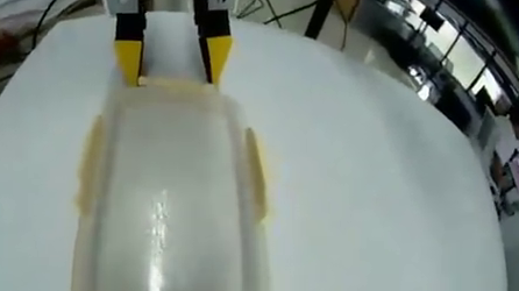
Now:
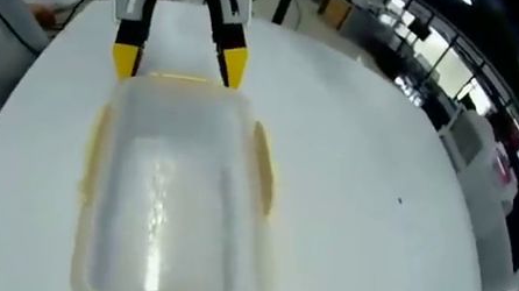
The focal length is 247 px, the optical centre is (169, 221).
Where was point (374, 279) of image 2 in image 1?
out of view
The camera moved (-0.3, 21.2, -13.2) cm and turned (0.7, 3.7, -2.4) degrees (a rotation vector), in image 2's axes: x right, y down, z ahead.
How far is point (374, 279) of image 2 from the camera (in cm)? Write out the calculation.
Same point in image 1: out of view, so can't triangulate
Estimated depth ≈ 20.5 cm
